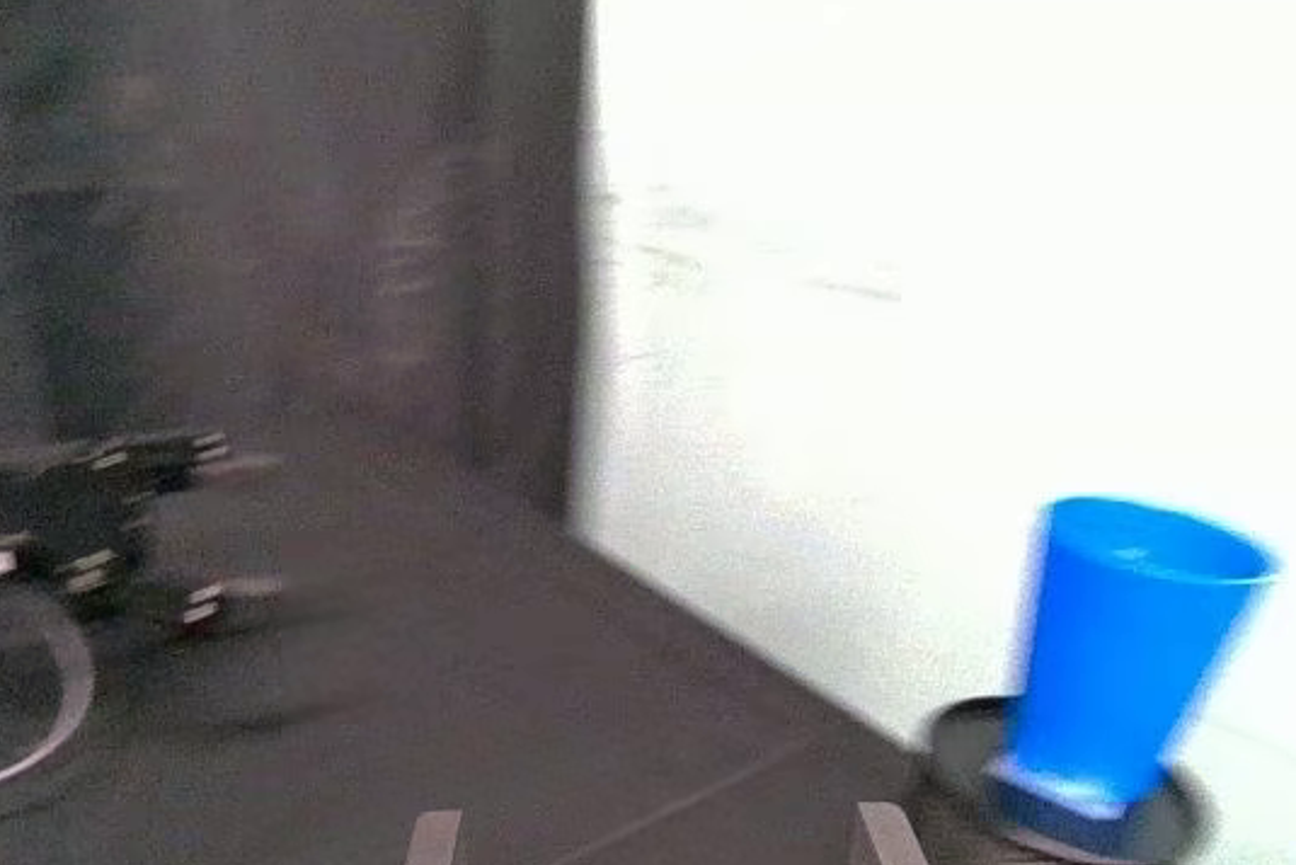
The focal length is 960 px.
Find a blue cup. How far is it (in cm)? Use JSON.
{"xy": [1142, 597], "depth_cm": 25.6}
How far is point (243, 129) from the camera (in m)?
0.768
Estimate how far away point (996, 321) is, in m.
0.677
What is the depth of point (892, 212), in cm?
73.3
